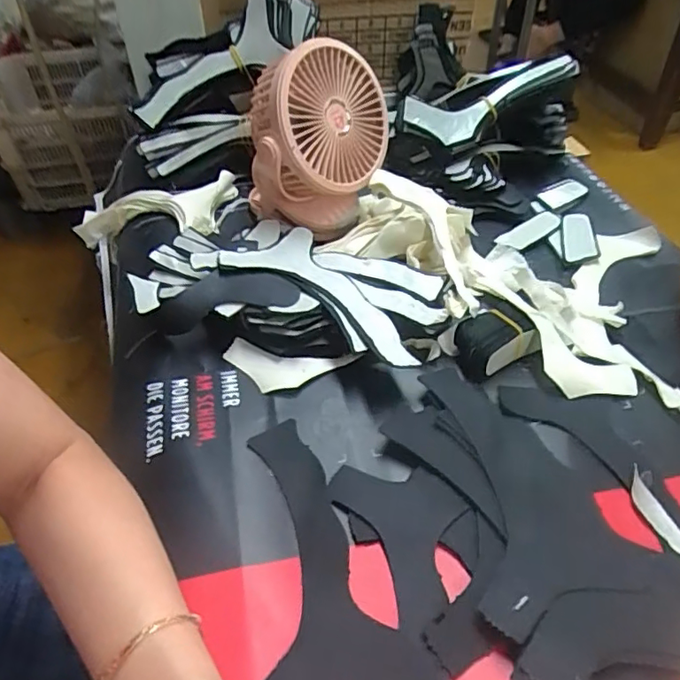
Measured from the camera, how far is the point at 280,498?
36.3cm

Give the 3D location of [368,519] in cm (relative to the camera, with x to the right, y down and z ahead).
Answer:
(1.8, 11.2, 35.3)

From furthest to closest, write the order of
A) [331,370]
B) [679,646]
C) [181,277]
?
[181,277]
[331,370]
[679,646]

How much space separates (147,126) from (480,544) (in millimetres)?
534

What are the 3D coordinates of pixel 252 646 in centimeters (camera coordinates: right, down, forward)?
(-4.6, 16.4, 30.2)

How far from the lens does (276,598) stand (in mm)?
320

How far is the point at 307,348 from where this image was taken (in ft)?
1.446

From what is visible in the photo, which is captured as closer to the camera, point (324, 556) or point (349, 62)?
point (324, 556)

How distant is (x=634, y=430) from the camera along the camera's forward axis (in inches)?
15.66

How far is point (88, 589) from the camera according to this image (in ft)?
0.876

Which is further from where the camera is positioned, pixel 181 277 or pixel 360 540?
pixel 181 277

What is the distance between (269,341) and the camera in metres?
0.445

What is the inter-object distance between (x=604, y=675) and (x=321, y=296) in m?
0.297

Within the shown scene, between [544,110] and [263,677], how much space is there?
598 mm

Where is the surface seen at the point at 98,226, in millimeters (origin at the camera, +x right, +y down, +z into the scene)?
(-267, -126, 626)

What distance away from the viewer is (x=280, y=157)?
47.6cm

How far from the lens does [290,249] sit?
1.612 feet

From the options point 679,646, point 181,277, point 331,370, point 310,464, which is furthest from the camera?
point 181,277

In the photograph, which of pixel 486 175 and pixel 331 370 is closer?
pixel 331 370

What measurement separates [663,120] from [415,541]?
1896mm

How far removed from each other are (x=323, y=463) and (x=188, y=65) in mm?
490

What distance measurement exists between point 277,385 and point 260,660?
0.187 meters

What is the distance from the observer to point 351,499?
1.190 feet
